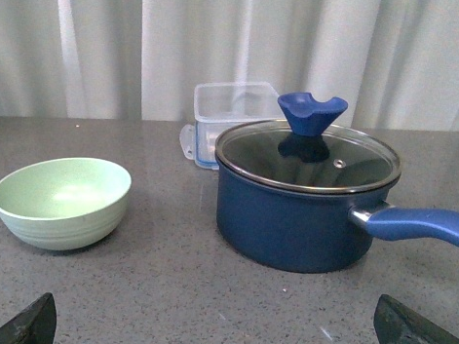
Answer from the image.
Does the end effector need a leftward or rightward shift to align with the long handle located at (429, 226)?
A) right B) left
A
Give me the depth of the dark navy pot located at (308, 201).
A) 55 centimetres B) 30 centimetres
B
In the left-right direction, how far is the dark navy pot located at (308, 201) from the fingers?
A) 9 centimetres to the left B) 9 centimetres to the right
B
If the hand keeps moving straight where it points, how far until the fingertips are level with the long handle located at (429, 226)?
A) 25 centimetres B) 8 centimetres C) 43 centimetres D) 14 centimetres
D
